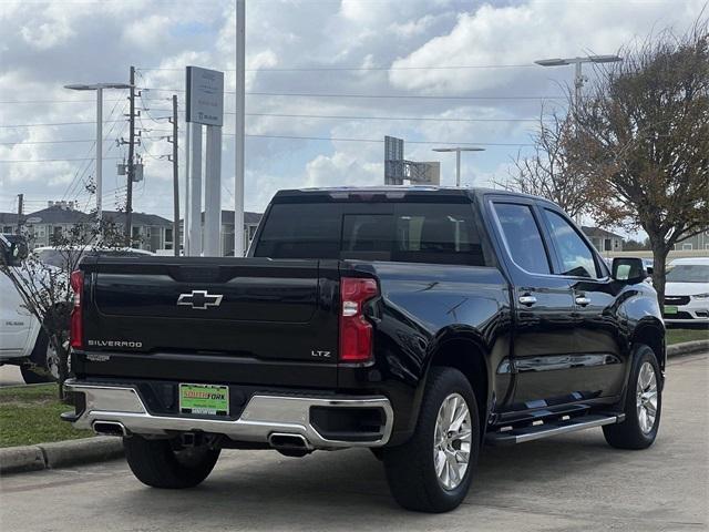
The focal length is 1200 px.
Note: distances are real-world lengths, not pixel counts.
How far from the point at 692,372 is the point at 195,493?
34.0 feet

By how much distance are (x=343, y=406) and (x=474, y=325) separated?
1251mm

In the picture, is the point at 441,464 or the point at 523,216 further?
the point at 523,216

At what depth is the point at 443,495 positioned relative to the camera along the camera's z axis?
680cm

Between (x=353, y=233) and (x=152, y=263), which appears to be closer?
(x=152, y=263)

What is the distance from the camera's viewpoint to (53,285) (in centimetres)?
1055

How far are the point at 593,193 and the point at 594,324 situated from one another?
12085mm

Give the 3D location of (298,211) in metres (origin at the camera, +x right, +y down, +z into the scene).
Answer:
(-0.39, -0.39, 8.45)

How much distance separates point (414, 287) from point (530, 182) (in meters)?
13.7

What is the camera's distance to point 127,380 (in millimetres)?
6777

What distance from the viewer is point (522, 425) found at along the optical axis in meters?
7.95

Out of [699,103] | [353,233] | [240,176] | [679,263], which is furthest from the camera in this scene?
[679,263]

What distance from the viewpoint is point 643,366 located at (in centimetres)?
953

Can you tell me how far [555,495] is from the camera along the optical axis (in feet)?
24.8

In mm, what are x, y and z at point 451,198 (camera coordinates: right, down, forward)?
(645, -446, 7992)

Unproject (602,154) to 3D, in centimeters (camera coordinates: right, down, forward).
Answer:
(460, -207, 2230)

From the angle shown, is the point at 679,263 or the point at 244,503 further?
the point at 679,263

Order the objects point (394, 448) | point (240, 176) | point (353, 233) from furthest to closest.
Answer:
point (240, 176), point (353, 233), point (394, 448)

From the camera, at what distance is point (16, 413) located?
9953 mm

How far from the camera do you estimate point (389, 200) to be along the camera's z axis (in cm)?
815

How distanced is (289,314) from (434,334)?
873mm

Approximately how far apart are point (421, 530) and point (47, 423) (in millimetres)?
4086

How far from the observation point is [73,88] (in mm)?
37719
